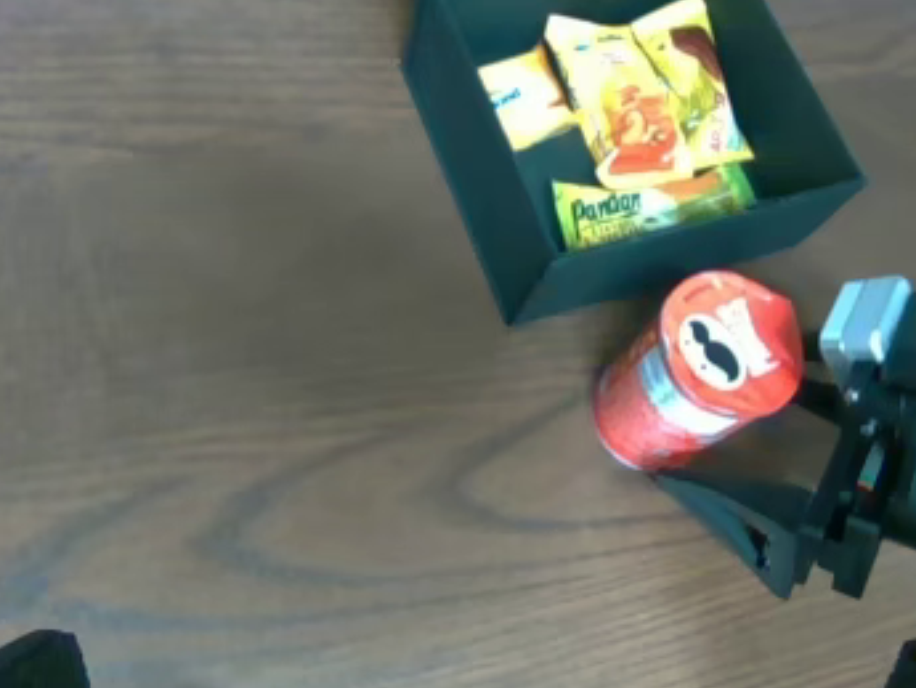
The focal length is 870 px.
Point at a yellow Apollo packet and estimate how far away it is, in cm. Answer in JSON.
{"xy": [675, 38], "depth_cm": 52.7}
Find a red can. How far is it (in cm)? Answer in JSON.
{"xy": [704, 375], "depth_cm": 38.0}
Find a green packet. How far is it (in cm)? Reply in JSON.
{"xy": [606, 216], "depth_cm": 48.7}
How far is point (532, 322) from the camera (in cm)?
48.2
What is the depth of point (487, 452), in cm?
45.0
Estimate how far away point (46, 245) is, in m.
0.44
